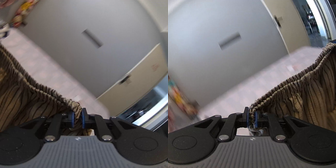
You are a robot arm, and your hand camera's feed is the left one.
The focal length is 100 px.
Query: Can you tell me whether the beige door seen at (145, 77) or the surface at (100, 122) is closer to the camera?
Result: The beige door seen at (145, 77) and the surface at (100, 122) differ in depth, and the closer of them is the surface at (100, 122).
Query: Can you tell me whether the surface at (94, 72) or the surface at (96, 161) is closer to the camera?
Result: The surface at (94, 72) and the surface at (96, 161) differ in depth, and the closer of them is the surface at (96, 161).
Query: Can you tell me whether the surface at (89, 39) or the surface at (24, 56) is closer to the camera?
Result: The surface at (89, 39) and the surface at (24, 56) differ in depth, and the closer of them is the surface at (24, 56).
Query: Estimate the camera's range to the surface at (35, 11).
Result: The distance between the lens and the surface at (35, 11) is 1.3 metres.
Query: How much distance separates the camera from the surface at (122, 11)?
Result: Relative to the camera, the surface at (122, 11) sits at a depth of 1.3 metres.
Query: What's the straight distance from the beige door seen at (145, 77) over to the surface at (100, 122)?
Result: Straight-line distance, the beige door seen at (145, 77) to the surface at (100, 122): 1.9 metres.
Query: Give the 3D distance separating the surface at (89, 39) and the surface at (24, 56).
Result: The distance separating the surface at (89, 39) and the surface at (24, 56) is roughly 1.2 metres.
